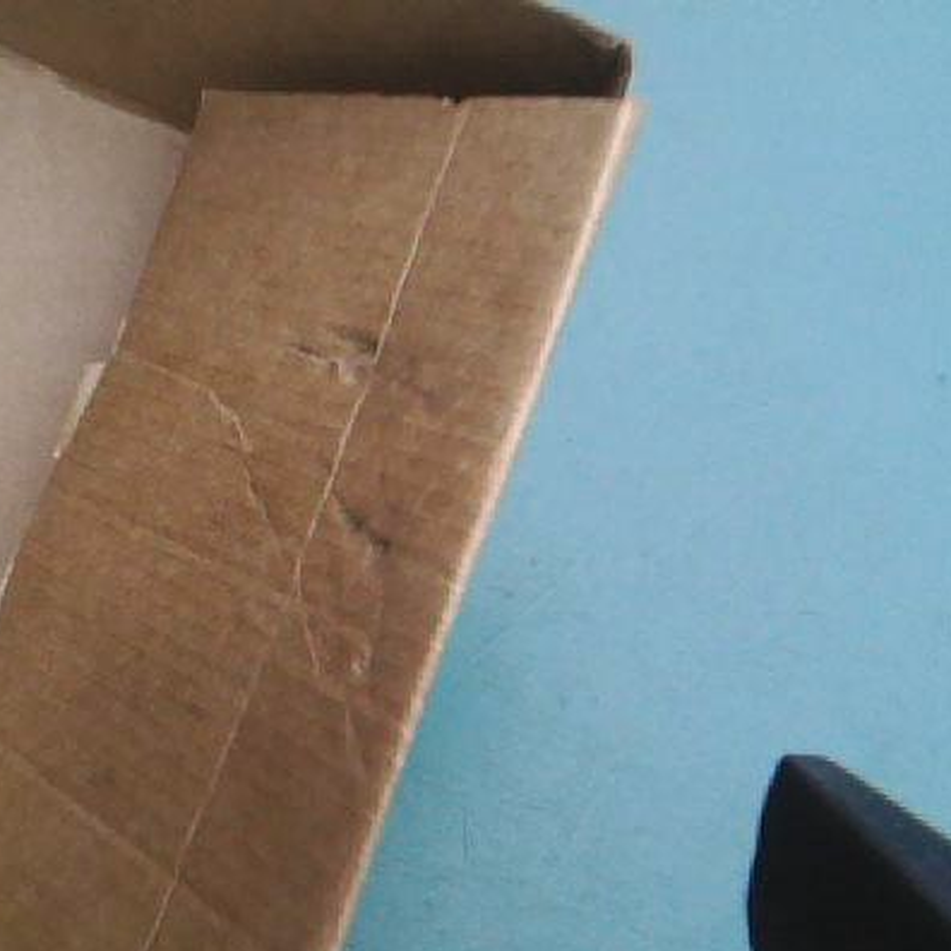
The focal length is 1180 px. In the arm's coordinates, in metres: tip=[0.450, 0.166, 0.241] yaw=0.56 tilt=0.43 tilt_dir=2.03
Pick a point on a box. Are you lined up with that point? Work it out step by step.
Box: pixel (61, 361)
Where the gripper would land: (336, 768)
Error right in the picture ~ -0.060 m
Error up in the picture ~ 0.076 m
Picture right, in the arm's axes = (cos(yaw), sin(yaw)) = (cos(0.56), sin(0.56)) = (0.847, 0.531)
Picture up, in the arm's axes = (-sin(yaw), cos(yaw)) = (-0.531, 0.847)
Move = error right * picture right + error up * picture up = -0.060 * (0.847, 0.531) + 0.076 * (-0.531, 0.847) = (-0.091, 0.033) m
New position = tip + move = (0.450, 0.166) + (-0.091, 0.033) = (0.359, 0.199) m
Length of the move = sqrt((-0.091)**2 + 0.033**2) = 0.097 m
Lined up (within 0.02 m)? 0.097 >= 0.02, so no
